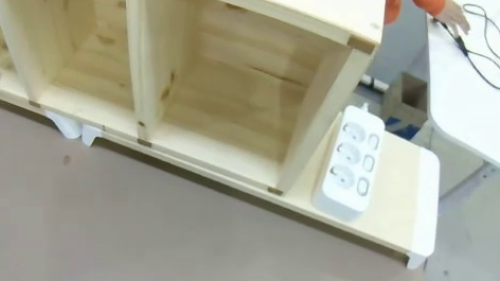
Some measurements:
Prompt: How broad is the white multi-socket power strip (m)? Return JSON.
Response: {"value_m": 0.074}

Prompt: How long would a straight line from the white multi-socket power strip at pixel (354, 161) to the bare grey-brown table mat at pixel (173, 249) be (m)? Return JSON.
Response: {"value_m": 0.281}

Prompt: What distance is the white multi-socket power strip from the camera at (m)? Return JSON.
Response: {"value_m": 0.529}

